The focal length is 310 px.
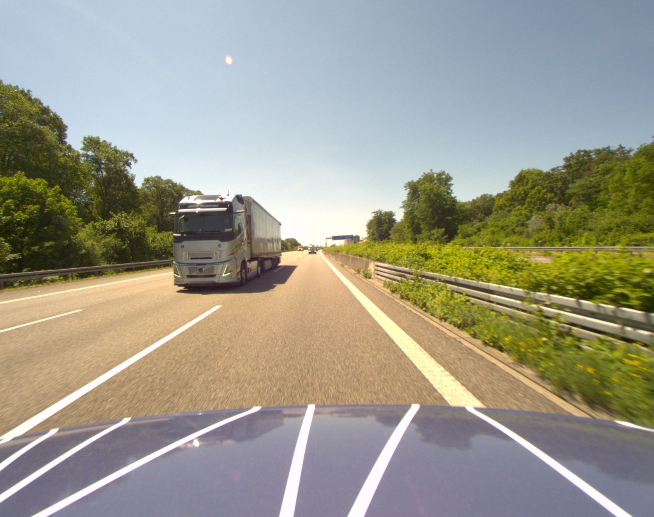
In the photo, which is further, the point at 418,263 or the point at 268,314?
the point at 418,263

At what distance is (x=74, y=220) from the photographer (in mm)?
21884

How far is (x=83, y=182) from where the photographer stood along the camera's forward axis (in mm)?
61877

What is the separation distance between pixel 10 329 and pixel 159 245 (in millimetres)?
28262

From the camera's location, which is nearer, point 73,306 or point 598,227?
point 73,306

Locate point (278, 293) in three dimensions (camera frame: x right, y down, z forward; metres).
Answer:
(-1.81, 1.27, 11.15)

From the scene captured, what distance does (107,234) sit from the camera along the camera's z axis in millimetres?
26445

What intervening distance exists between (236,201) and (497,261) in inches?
374

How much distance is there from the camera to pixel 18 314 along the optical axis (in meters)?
8.33

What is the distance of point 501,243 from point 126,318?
1788 inches

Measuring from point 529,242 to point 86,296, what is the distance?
4239 centimetres

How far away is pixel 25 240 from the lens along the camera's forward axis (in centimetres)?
1855

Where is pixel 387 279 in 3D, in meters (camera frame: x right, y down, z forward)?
(2.29, 0.81, 11.95)

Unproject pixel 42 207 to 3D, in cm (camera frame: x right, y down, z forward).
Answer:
(-2025, -362, 2072)

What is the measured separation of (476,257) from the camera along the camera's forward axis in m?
10.1

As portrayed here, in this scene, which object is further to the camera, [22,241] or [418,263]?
[22,241]

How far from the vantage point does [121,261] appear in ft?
87.1

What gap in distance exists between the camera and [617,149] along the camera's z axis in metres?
65.2

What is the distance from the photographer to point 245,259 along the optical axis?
12.9 metres

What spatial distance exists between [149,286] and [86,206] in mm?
72343

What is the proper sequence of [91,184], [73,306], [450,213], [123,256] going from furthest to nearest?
[450,213] → [91,184] → [123,256] → [73,306]

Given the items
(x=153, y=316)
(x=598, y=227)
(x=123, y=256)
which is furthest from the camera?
(x=598, y=227)

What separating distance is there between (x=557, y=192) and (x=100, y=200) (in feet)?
326
